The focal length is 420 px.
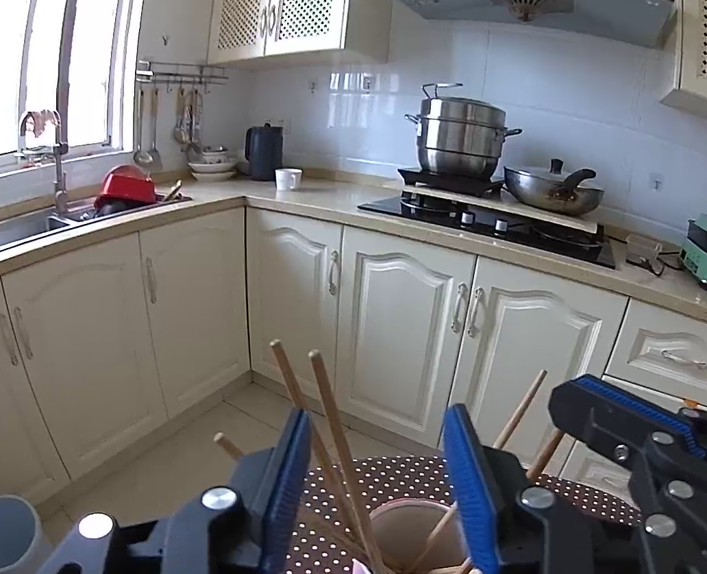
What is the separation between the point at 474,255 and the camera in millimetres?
1051

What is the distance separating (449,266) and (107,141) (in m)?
1.486

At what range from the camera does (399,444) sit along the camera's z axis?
136.9cm

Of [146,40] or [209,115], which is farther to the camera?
[209,115]

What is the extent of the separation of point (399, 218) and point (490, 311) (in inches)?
14.30

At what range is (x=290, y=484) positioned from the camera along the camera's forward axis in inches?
3.41

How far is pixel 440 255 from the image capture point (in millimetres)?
1100

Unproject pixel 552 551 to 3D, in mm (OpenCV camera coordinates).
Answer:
(34, 45, 56)

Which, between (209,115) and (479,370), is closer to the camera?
(479,370)

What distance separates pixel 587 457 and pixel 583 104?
117.7cm

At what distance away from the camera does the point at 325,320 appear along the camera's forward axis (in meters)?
1.391

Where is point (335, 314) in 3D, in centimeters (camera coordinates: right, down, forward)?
(-5.9, 8.9, 136.4)

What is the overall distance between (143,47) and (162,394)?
138.1cm

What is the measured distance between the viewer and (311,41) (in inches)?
55.06

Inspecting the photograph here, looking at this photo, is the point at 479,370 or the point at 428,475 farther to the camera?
the point at 479,370

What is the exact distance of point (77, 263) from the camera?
0.919 metres

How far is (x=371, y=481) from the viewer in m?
0.402

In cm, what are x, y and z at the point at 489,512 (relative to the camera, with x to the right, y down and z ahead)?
(2.6, 4.4, 7.0)

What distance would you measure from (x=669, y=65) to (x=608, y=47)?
1.004 feet

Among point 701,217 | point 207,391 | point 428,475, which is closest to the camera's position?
point 428,475

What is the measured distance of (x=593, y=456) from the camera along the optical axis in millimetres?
997

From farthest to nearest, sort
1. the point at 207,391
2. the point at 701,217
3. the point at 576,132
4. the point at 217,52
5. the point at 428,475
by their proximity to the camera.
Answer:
1. the point at 217,52
2. the point at 207,391
3. the point at 576,132
4. the point at 701,217
5. the point at 428,475

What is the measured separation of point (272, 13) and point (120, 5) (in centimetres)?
68.2
